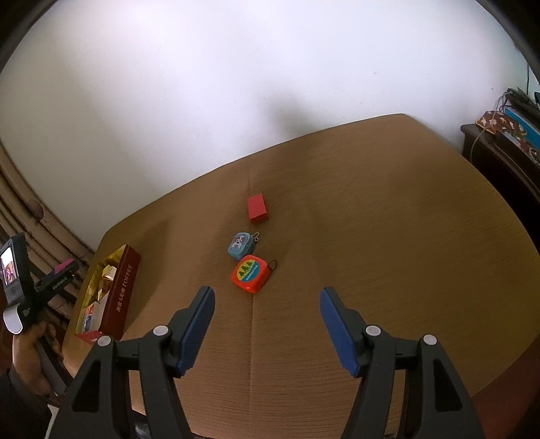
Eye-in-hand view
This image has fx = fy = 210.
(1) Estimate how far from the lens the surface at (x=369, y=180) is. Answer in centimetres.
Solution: Approximately 31.5 cm.
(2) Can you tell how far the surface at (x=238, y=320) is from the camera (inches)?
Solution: Approximately 10.1 in.
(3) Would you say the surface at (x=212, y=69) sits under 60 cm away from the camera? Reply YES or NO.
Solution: YES.
